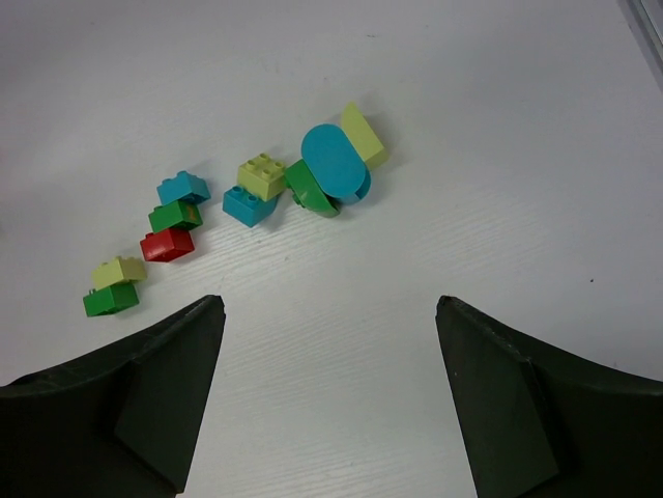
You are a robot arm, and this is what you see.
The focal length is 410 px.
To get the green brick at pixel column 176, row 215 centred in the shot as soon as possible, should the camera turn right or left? left
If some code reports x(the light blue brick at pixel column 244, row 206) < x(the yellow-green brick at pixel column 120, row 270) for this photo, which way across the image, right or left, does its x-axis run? left
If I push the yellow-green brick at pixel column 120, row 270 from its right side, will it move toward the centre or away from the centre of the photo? away from the centre
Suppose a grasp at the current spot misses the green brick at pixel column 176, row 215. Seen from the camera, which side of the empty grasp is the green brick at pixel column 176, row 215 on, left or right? left
